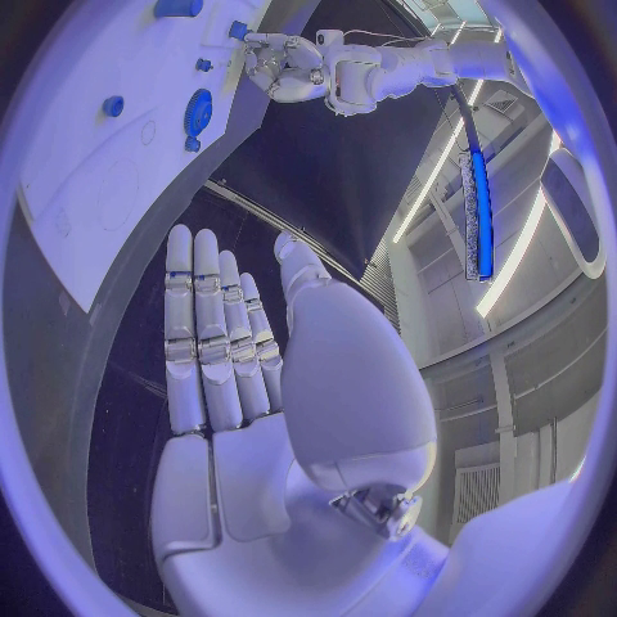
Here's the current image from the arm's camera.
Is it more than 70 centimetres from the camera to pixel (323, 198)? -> yes
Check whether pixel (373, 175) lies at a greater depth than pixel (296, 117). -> yes
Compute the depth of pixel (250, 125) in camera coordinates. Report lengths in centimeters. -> ~45.7 centimetres
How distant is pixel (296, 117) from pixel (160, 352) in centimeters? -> ~120.0 centimetres
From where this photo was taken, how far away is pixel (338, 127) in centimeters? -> ~84.6 centimetres
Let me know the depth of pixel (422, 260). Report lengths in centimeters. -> ~265.8 centimetres
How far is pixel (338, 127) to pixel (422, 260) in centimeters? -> ~266.8 centimetres
